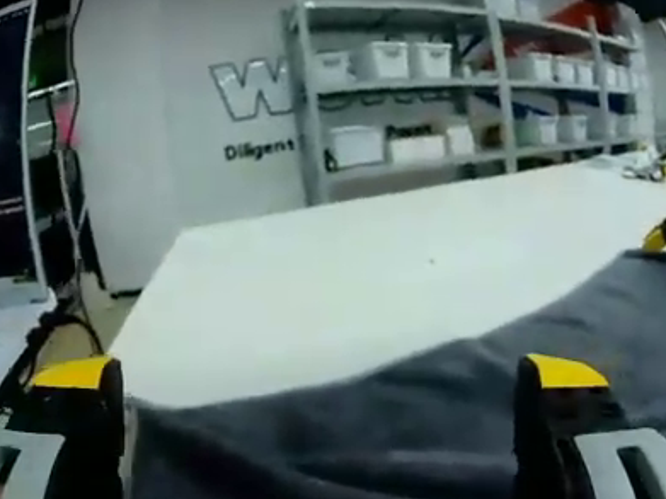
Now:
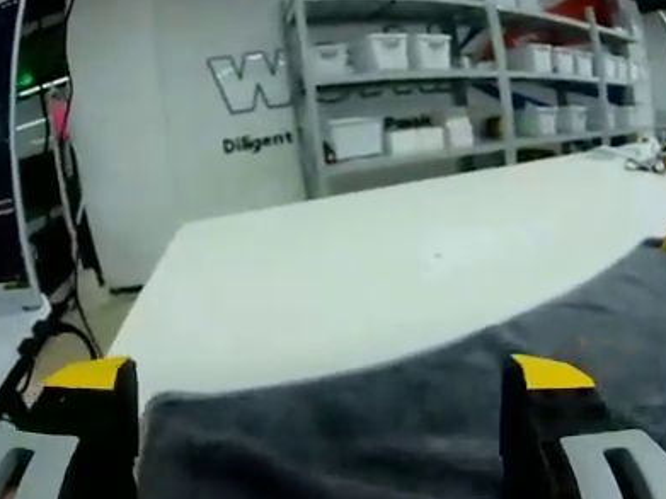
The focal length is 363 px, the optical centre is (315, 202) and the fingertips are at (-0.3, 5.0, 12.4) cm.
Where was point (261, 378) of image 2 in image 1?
[256, 384]
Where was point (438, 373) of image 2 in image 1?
[424, 380]
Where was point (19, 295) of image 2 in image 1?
[27, 288]
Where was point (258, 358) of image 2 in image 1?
[252, 363]
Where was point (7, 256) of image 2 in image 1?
[17, 251]
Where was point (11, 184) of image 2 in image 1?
[21, 183]
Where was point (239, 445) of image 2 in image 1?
[229, 449]
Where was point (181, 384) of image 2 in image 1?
[172, 389]
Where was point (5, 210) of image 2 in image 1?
[16, 207]
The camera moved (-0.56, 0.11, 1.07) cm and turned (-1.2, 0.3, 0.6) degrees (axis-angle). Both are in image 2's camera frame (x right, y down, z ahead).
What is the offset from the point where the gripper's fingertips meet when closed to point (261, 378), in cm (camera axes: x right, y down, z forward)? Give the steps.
Match in image 1: (256, 384)
Lens distortion: too large to triangulate
Depth by eye ≈ 30.8 cm
Right of the camera ≈ -5.0 cm
Down from the camera ≈ 16.4 cm
From the fingertips = (right, down, depth) - fingertips = (-5.0, 16.4, 30.8) - (-0.3, 5.0, 12.4) = (-4.7, 11.4, 18.4) cm
If I closed now, would that point be between the fingertips? no
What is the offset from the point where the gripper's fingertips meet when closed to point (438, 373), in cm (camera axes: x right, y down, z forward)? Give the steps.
Match in image 1: (424, 380)
Lens distortion: too large to triangulate
Depth by eye ≈ 27.6 cm
Right of the camera ≈ 10.7 cm
Down from the camera ≈ 14.8 cm
From the fingertips = (right, down, depth) - fingertips = (10.7, 14.8, 27.6) - (-0.3, 5.0, 12.4) = (11.0, 9.8, 15.2) cm
If I closed now, would that point be between the fingertips? no
